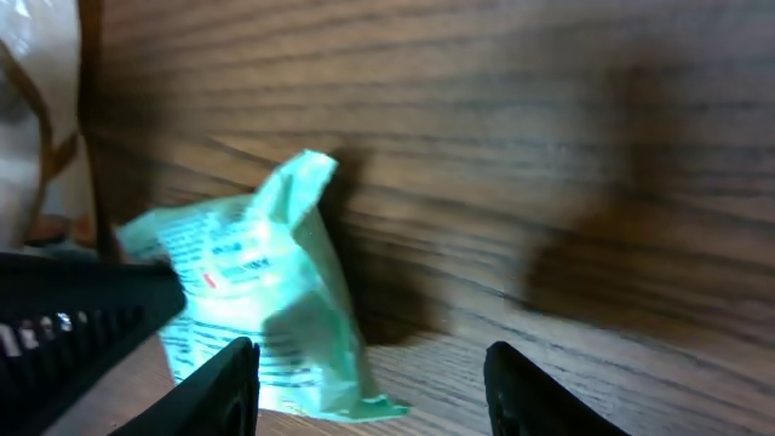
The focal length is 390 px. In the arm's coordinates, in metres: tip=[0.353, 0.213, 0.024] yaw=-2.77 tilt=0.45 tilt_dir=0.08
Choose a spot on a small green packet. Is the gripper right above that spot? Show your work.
Small green packet: at (244, 244)
Where the gripper would land: (424, 303)
Gap right in the image ≈ -0.045 m
Gap up in the image ≈ 0.021 m
Image right, in the arm's axes = (cos(yaw), sin(yaw)) = (cos(-2.77), sin(-2.77)) = (-0.932, -0.363)
Image up, in the arm's axes = (-sin(yaw), cos(yaw)) = (0.363, -0.932)
Move = gap right × image right + gap up × image up = -0.045 × (-0.932, -0.363) + 0.021 × (0.363, -0.932) = (0.050, -0.003) m
Goal = tip + move = (0.353, 0.213) + (0.050, -0.003) = (0.403, 0.210) m
Distance to move = √(0.050² + (-0.003)²) = 0.050 m
Lined up (within 0.02 m)? 0.050 ≥ 0.02, so no
